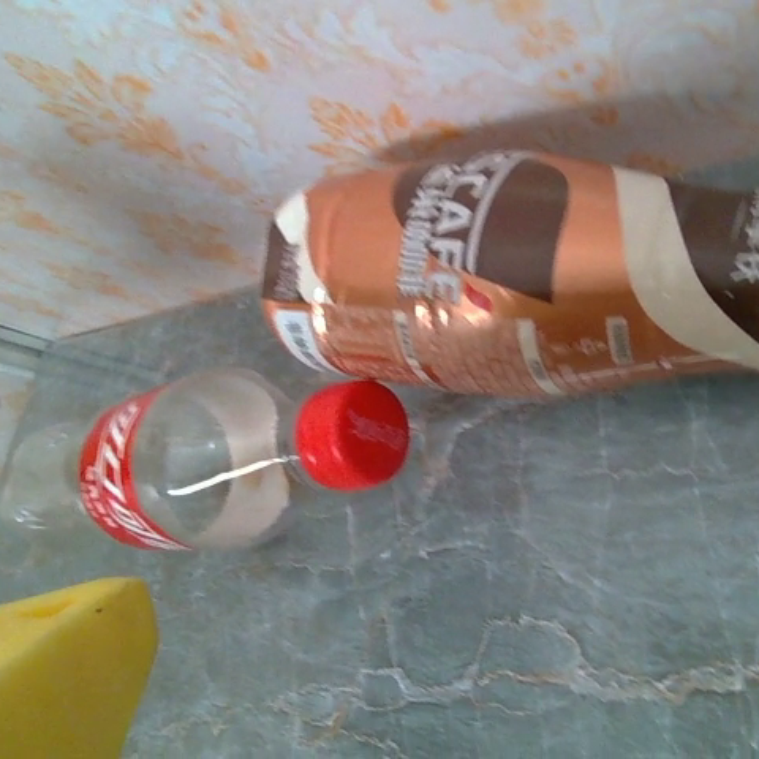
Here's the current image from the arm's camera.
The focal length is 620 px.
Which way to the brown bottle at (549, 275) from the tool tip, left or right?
With respect to the fingers, the brown bottle at (549, 275) is located on the right.
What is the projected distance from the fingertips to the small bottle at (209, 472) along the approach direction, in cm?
Along the gripper's pointing direction, the small bottle at (209, 472) lies ahead of the fingertips by 10.1 cm.
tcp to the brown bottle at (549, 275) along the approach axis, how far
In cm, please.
Looking down the gripper's axis, the fingertips are behind the brown bottle at (549, 275) by 4.8 cm.
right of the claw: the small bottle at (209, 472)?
nope
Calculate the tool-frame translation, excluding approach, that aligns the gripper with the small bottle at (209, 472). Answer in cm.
The sideways and vertical offset from the gripper's axis to the small bottle at (209, 472) is 8.3 cm to the left and 4.6 cm down.
